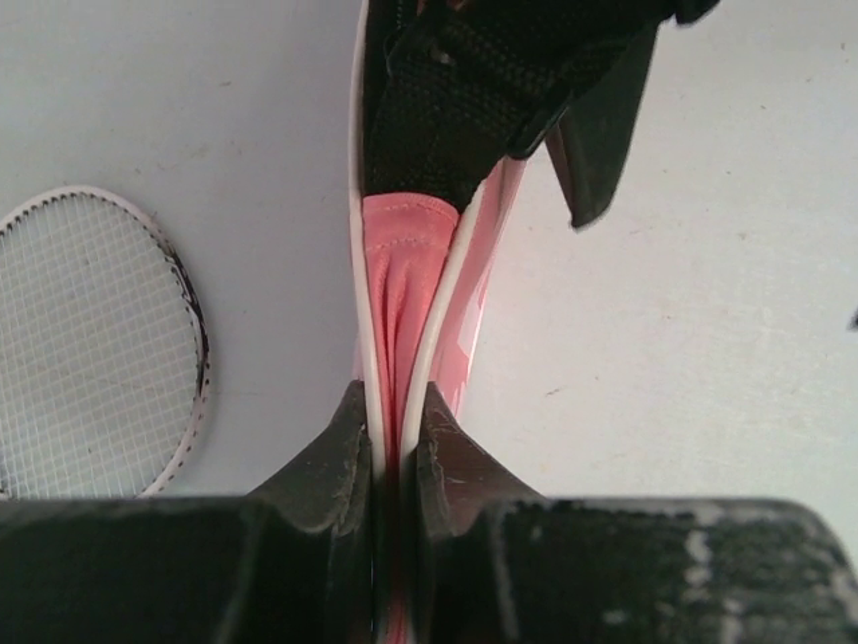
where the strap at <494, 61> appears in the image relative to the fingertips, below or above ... above
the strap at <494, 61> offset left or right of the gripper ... right 1.6 centimetres
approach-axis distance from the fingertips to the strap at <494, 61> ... 1.1 centimetres
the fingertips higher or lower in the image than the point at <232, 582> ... higher
